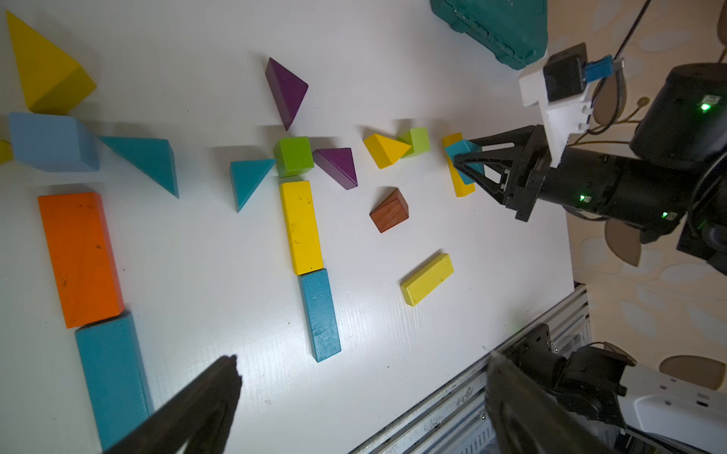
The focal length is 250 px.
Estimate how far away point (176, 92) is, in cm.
22.5
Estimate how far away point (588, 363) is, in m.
0.364
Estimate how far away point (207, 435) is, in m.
0.080
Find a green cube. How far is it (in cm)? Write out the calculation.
Position in the image: (294, 155)
Edge pixels: (276, 159), (311, 152)
Size in the image = √((311 - 276)² + (159 - 152)²) = 36 px
Physical size ≈ 3.4 cm
Distance from the camera = focal length × physical size / size in the image = 250 × 3.4 / 36 = 23.6 cm
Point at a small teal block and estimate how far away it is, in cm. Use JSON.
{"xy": [107, 341], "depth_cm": 18.9}
